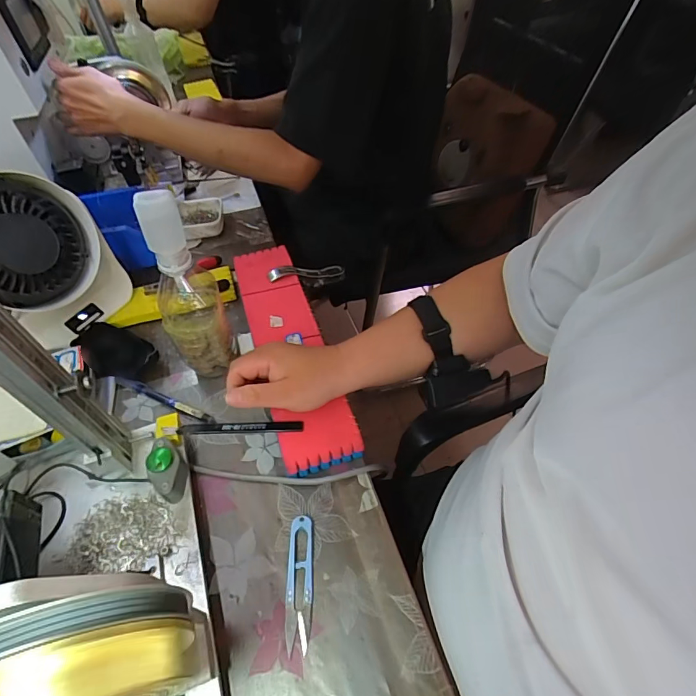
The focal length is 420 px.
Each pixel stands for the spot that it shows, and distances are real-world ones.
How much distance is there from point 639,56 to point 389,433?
1223 mm

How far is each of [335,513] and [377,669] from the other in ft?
0.40

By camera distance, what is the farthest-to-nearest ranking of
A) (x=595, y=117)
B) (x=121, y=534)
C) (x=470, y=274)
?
1. (x=595, y=117)
2. (x=470, y=274)
3. (x=121, y=534)

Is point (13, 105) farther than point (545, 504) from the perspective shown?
Yes

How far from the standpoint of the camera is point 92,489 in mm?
404

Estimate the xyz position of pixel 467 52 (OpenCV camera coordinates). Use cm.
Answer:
(30.0, -74.1, 104.4)

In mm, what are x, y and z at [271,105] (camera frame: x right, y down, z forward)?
(-138, -438, 753)

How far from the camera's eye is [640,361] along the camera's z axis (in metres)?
0.23

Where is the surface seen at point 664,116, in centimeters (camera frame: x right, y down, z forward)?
(98.8, -72.3, 130.2)

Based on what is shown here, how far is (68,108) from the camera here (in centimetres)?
59.1

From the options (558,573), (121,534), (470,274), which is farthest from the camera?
(470,274)

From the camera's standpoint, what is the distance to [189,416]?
46.7 centimetres

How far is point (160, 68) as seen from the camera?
3.315 ft

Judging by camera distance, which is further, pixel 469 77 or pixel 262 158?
pixel 469 77

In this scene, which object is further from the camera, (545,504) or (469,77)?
(469,77)

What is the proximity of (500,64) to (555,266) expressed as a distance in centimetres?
108.4

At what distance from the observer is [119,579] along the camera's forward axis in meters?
0.21

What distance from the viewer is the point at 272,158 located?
1.891 ft

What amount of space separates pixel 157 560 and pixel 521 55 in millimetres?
1318

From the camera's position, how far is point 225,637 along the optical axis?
13.38 inches

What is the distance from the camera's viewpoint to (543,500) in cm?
28.2

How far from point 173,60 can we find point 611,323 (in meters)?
1.37

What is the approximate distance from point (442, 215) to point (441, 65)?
0.26m
